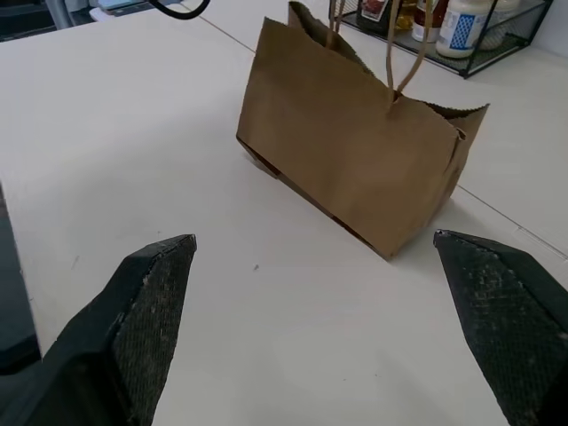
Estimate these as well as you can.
Q: How far from the bag at 354,151 is point 382,264? Answer "skip" if you can't see it.
A: 9.8 centimeters
Q: distance from point 360,189 to point 487,249?
A: 21.4 centimeters
Q: Judging from the image, how far is point 500,251 from point 267,135?
A: 28.5 centimeters
